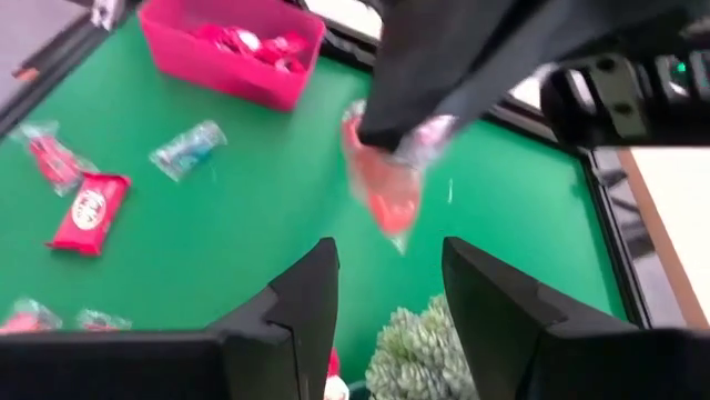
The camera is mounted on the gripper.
does the gripper need to shift left to line up with the pink rectangular plastic basket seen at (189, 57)
Answer yes or no.
yes
does the gripper need to shift left to line up with the red candy seen at (80, 237)
Answer yes or no.
yes
vertical distance from gripper axis to the pink rectangular plastic basket (gripper frame)?
up 64 mm
Can you tell how far the pink rectangular plastic basket is from the camera?
roughly 404 mm
